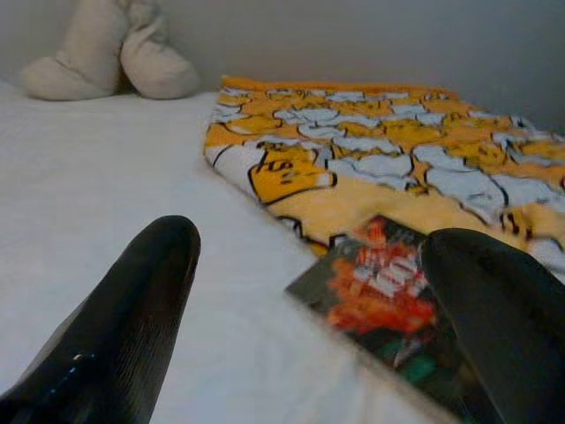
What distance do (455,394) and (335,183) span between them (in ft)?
0.926

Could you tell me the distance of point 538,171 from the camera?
0.590m

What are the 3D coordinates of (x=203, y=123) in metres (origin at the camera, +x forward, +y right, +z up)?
(0.803, -0.177, 0.194)

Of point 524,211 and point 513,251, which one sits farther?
point 524,211

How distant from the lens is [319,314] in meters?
0.292

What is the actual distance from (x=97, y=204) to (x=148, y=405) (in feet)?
1.477

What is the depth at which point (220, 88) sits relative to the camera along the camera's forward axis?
43.55 inches

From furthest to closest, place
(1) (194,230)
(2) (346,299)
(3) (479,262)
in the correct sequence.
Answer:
(2) (346,299) → (1) (194,230) → (3) (479,262)

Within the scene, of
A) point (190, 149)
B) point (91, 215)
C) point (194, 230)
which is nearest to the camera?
point (194, 230)

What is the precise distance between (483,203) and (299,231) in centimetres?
27.1

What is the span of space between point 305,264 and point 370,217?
9.3cm

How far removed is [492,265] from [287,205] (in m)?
0.353

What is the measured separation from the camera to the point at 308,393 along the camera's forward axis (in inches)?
9.32

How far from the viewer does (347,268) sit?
1.075ft

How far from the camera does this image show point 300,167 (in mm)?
492

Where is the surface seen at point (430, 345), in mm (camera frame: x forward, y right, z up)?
(252, 105, -97)

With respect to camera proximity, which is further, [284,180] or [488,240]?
[284,180]

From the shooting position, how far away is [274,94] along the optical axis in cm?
104.7

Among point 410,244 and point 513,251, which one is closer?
point 513,251

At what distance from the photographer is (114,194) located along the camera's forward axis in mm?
490

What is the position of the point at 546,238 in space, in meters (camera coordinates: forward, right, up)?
(0.323, 0.241, -0.027)

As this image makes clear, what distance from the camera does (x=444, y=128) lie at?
804mm

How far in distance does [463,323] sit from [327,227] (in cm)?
29.8
